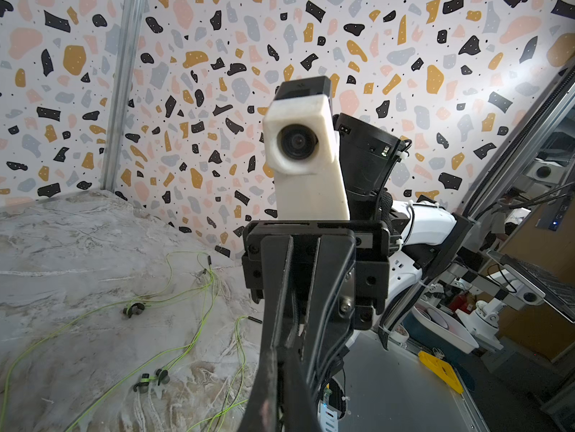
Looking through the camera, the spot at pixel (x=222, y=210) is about 81.0 cm away.
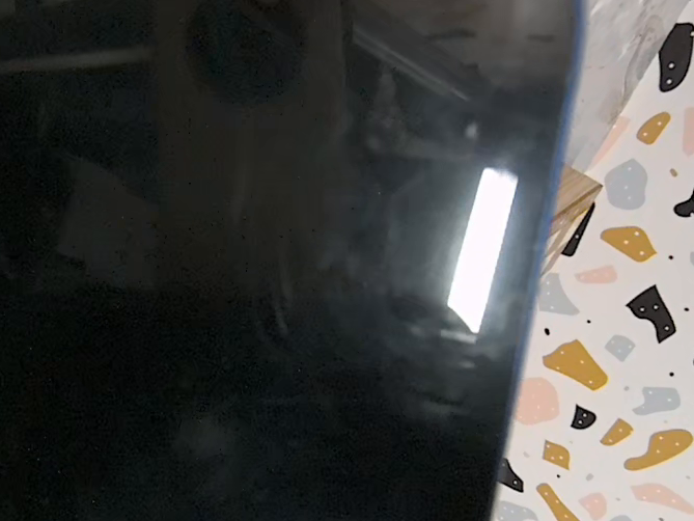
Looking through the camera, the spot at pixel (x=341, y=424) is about 7.3 cm away.
